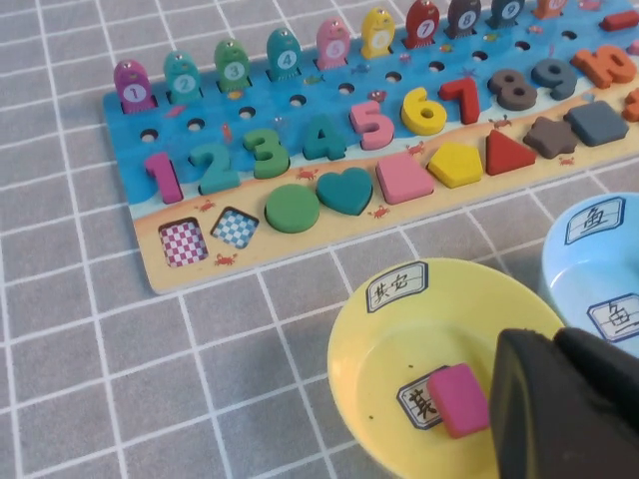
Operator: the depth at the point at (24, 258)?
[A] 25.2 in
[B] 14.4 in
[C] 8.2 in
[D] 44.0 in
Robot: B
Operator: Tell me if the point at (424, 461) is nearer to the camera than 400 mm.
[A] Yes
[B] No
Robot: A
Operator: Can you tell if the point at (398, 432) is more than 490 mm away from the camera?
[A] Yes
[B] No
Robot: B
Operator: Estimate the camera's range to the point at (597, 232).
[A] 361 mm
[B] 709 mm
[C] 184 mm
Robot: A
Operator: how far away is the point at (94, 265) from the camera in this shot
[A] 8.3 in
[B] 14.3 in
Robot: B
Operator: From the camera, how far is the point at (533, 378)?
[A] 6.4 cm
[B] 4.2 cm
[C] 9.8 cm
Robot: C
